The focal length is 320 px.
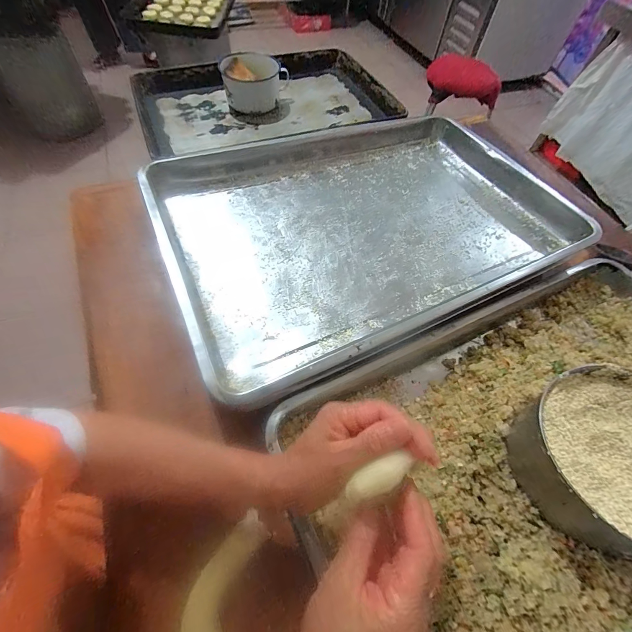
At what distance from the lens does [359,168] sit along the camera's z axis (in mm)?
586

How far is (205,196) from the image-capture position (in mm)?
501

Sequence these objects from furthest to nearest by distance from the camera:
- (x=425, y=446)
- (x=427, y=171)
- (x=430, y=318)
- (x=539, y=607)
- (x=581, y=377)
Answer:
(x=427, y=171) → (x=430, y=318) → (x=581, y=377) → (x=539, y=607) → (x=425, y=446)

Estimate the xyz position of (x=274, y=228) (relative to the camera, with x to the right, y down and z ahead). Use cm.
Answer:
(-6.3, -13.4, 48.6)

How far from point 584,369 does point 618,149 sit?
1946mm

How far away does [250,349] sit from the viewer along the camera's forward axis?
382 mm

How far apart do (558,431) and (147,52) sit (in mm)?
2563

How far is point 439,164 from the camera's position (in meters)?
0.62

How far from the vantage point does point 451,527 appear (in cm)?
29.3

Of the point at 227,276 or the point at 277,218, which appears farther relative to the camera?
the point at 277,218

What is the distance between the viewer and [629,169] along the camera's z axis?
1.51 metres

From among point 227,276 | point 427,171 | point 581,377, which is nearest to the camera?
point 581,377

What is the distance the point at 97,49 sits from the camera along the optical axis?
184.6 centimetres

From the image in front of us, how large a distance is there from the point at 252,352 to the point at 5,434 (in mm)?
216

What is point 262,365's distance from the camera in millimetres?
373

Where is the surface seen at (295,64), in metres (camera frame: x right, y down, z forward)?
(-0.062, -0.767, 0.968)

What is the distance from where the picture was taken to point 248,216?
0.49m

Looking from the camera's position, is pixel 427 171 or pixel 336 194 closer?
pixel 336 194

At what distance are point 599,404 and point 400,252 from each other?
0.982 feet

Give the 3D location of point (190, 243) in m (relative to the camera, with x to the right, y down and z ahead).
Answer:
(-0.178, -0.103, 0.449)

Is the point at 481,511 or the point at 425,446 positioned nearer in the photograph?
the point at 425,446

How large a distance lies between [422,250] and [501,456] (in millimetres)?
300

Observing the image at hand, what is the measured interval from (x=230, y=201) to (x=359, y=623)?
19.94 inches
